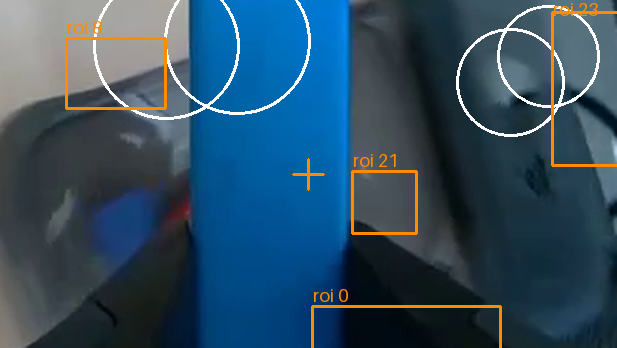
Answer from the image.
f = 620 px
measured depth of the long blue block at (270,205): 9.1 centimetres.
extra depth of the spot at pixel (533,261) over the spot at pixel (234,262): 18.9 centimetres.
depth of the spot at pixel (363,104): 28.9 centimetres.
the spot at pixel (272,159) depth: 9.0 centimetres.
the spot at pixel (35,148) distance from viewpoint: 22.9 centimetres.
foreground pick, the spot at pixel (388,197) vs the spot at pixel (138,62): The spot at pixel (138,62).
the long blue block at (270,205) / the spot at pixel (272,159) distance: 0.7 centimetres.
